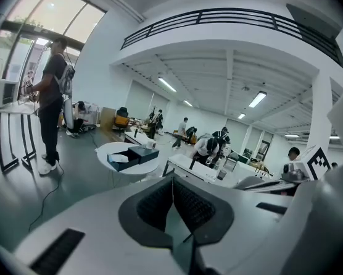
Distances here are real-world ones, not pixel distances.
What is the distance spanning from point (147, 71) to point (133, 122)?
8.710ft

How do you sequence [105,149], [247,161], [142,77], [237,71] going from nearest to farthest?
[105,149] < [237,71] < [142,77] < [247,161]

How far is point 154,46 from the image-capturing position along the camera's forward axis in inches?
59.31

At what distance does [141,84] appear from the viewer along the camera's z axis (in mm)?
4491

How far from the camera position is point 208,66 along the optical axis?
6.769 ft

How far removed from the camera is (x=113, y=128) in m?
4.029

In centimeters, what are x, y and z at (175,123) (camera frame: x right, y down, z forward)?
(29.4, -90.5, 591.7)

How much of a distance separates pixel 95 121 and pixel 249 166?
622.8cm

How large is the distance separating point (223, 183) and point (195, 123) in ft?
13.416

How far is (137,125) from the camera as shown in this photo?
5.129m

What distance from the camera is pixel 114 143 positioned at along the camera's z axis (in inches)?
33.74

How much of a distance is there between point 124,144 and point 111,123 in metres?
3.731

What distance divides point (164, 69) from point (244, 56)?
2.335m

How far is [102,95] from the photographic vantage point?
306.5 centimetres

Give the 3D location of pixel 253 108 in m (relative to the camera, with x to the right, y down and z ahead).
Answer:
(3.754, -1.252, 3.379)

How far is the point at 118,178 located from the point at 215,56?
10.122 feet

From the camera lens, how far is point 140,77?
418.4cm

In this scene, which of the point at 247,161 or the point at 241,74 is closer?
the point at 241,74

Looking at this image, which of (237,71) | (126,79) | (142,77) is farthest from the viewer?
(142,77)

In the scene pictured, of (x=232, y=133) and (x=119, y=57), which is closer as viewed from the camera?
(x=119, y=57)

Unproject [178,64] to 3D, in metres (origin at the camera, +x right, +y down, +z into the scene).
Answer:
(0.197, -2.238, 2.419)

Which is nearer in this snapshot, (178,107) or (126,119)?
(126,119)

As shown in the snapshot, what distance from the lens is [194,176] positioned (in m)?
1.233
